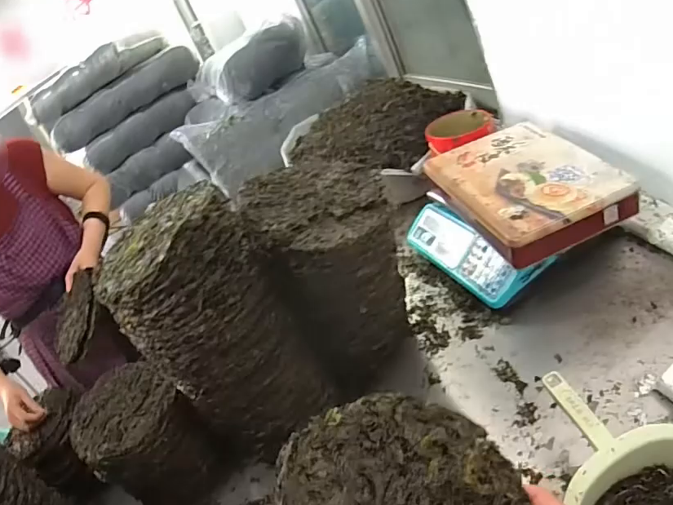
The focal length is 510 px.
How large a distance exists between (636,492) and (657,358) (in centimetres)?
27.8

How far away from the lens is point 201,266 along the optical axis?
1.815ft

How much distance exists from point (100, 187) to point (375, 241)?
0.81m

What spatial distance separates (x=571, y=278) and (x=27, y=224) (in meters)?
1.13

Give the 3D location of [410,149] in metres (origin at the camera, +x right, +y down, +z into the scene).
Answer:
(0.191, -0.275, 1.299)

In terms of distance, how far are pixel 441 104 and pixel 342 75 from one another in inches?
22.45

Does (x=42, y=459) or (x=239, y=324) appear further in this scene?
(x=42, y=459)

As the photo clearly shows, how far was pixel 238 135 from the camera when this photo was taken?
5.881 ft

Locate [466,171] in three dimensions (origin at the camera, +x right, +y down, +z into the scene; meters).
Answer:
(0.256, -0.166, 0.974)

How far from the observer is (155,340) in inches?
22.90

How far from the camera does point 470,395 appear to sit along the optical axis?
0.75m

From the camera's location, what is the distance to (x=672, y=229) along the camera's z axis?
830mm

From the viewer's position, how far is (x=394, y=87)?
142.6 cm

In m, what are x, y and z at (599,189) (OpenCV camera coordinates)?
(0.442, -0.123, 0.774)

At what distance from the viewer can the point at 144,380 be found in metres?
0.76

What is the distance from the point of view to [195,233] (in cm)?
54.7

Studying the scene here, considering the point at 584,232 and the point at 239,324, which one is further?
the point at 584,232

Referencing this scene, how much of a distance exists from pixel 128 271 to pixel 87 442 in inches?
12.88

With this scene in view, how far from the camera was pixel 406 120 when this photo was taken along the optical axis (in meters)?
1.34

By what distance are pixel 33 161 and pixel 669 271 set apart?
4.455 feet
